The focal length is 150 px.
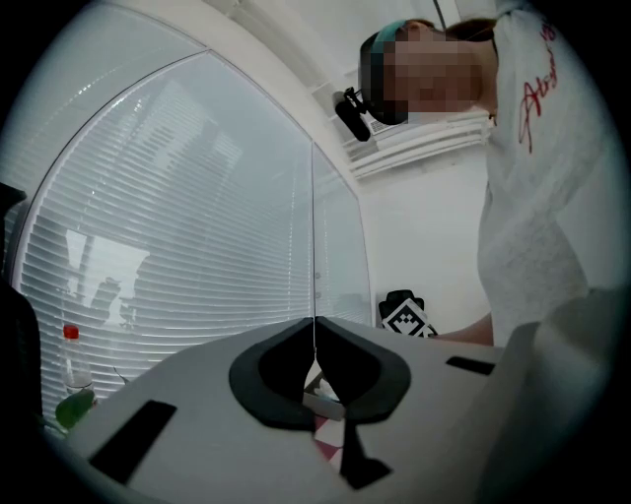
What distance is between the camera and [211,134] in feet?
1.407

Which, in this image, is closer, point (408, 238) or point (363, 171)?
point (408, 238)

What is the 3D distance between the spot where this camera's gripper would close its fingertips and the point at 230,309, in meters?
0.443

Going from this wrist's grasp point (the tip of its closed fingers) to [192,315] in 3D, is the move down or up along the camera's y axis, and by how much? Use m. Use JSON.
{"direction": "down", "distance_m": 0.130}

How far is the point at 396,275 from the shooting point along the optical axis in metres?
1.650

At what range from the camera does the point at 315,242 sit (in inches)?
35.42

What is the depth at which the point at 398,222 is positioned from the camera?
70.51 inches

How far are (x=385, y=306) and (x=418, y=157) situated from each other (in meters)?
1.985

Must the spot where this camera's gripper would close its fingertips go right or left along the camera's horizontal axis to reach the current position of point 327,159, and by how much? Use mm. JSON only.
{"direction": "right", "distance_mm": 128}

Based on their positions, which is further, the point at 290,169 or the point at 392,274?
the point at 392,274

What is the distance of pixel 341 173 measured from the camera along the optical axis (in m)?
1.573

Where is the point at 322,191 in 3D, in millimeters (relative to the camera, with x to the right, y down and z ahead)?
(68, -464, 1121)

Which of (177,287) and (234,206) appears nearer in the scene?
(177,287)

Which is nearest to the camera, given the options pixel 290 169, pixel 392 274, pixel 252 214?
pixel 252 214

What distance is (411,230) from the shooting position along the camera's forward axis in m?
1.673

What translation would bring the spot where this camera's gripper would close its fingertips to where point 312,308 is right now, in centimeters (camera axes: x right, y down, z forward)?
(-2.0, 25.6, 64.3)

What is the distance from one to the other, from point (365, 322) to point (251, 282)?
126.1 centimetres

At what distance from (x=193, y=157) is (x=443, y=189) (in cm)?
246.2

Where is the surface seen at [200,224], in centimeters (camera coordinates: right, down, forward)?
(-35.2, -7.8, 39.2)

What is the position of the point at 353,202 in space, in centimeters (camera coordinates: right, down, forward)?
(48.0, -58.9, 174.0)

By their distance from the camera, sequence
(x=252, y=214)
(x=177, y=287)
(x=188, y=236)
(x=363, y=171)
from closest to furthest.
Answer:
(x=177, y=287), (x=188, y=236), (x=252, y=214), (x=363, y=171)

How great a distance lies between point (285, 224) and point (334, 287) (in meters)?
0.542

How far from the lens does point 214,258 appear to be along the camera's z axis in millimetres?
416

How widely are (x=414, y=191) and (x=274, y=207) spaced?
201.1 centimetres

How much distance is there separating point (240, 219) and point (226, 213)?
0.057m

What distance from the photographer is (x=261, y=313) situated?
518mm

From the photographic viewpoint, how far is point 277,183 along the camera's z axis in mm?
717
